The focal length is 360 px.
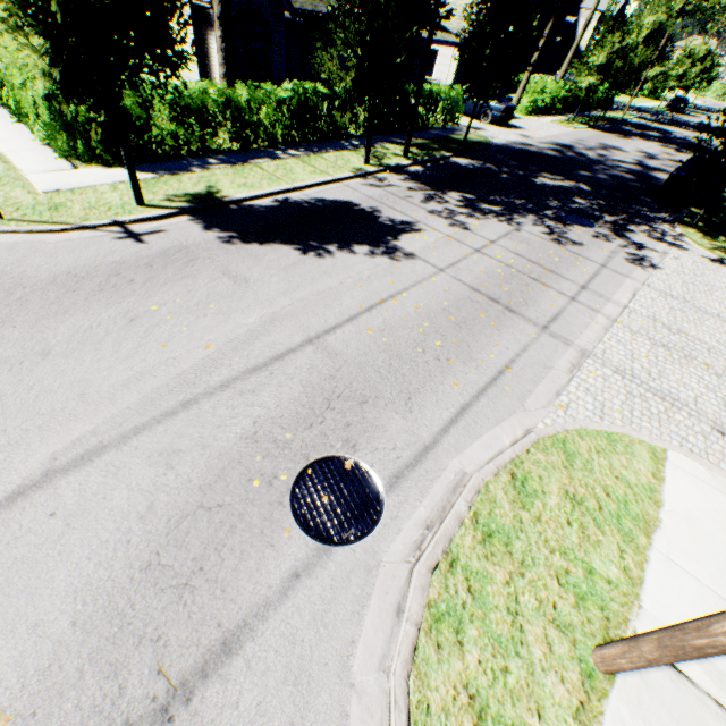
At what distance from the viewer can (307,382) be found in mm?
5664

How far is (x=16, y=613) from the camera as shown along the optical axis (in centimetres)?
324

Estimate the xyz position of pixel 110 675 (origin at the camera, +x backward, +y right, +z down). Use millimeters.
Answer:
(-3047, -2119, 2623)

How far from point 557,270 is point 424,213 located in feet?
13.7

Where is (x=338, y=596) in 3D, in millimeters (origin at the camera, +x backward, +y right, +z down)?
(-3693, -248, 2372)

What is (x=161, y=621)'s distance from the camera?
3348mm

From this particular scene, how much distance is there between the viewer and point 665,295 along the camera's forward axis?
9.50 m

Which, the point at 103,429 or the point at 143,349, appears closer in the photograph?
the point at 103,429

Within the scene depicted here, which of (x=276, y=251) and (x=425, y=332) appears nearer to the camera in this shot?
(x=425, y=332)

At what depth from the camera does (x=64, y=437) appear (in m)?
4.45

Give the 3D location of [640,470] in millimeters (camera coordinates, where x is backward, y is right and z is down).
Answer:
(-5293, 4044, 1563)

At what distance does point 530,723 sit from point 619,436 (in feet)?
13.5

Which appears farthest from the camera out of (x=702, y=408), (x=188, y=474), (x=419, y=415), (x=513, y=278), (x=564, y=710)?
(x=513, y=278)

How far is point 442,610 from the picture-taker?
144 inches

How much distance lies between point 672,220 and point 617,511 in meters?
15.3

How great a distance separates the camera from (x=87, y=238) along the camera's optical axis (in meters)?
7.52

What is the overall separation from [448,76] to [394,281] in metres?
36.5

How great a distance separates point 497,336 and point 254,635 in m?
6.15

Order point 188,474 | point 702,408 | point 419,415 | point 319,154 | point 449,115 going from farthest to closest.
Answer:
point 449,115 > point 319,154 > point 702,408 > point 419,415 > point 188,474

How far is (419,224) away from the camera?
10.5 meters

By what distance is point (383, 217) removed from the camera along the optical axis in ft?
34.6

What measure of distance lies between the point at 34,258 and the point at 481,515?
8.85 meters

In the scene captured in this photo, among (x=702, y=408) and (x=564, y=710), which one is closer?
(x=564, y=710)
